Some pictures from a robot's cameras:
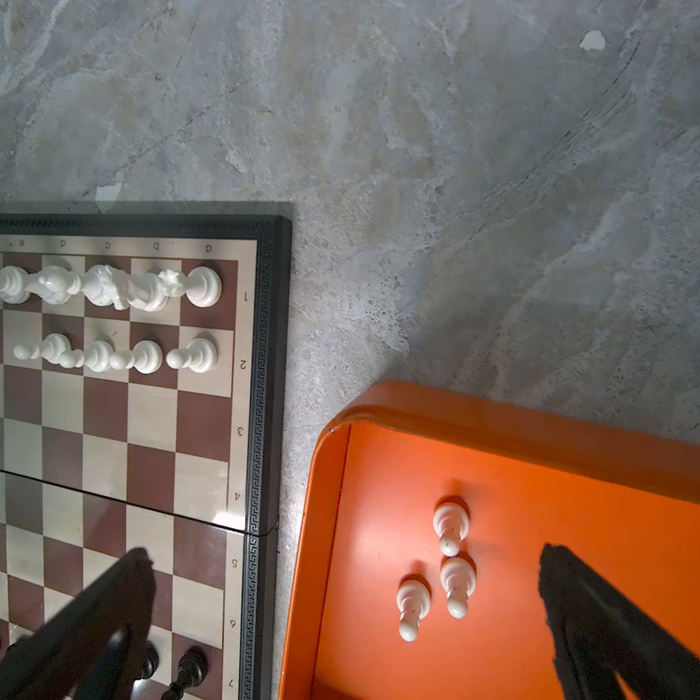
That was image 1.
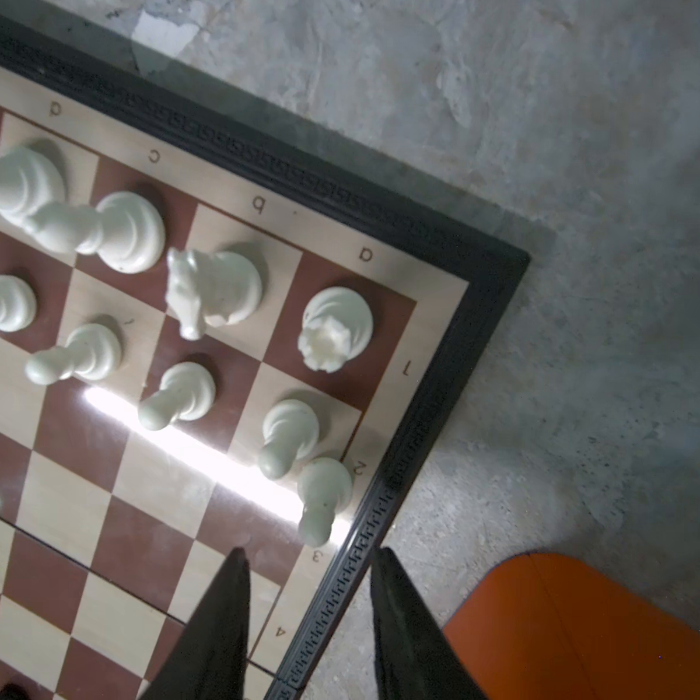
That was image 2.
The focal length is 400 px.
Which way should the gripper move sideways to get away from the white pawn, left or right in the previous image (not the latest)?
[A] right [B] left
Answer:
[A]
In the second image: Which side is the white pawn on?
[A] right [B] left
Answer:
[B]
